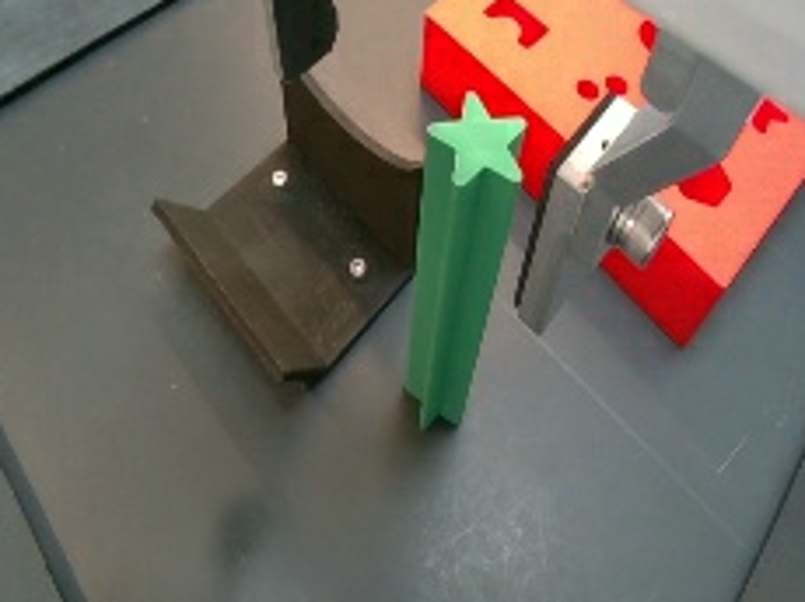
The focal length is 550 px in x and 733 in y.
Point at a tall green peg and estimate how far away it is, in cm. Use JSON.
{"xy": [446, 288], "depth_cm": 21.9}
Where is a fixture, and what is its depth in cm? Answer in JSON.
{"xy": [302, 253], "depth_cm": 33.9}
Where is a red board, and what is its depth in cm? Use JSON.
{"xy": [526, 64], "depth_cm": 35.6}
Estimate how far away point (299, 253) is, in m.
0.339
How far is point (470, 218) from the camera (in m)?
0.195
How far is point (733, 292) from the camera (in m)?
0.341
